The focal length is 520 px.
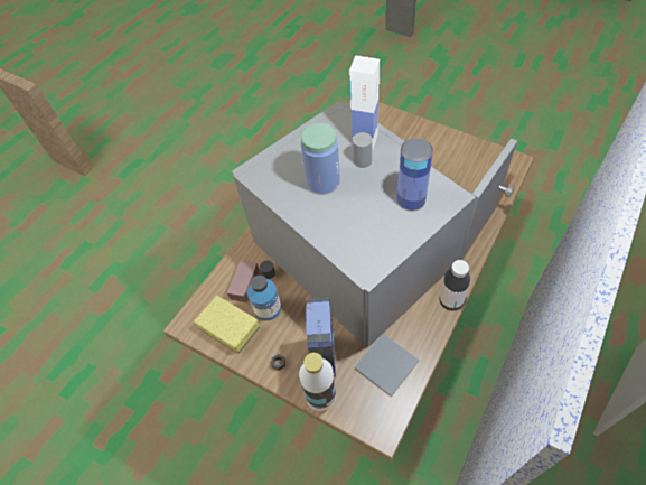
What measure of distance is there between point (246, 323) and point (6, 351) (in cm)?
117.3

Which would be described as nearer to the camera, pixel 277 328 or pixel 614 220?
pixel 614 220

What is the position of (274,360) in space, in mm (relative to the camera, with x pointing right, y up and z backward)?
(-91, -227, -1016)

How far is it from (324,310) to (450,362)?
0.899 meters

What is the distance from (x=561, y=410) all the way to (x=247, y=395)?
4.179ft

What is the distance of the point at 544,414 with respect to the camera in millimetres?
558

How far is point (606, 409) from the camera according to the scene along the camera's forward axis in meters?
1.500

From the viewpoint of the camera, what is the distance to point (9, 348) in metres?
1.796

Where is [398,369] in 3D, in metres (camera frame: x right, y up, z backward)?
(0.145, -0.242, -0.987)

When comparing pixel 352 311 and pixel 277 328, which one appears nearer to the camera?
pixel 352 311

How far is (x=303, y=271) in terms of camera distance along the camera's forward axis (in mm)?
1030

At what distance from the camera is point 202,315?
1054 mm

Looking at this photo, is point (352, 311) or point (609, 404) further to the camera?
point (609, 404)

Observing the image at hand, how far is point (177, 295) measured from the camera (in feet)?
6.108

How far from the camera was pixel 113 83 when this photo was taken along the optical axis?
2.538m

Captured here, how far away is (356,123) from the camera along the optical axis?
0.971 metres

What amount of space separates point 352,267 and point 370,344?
224 millimetres
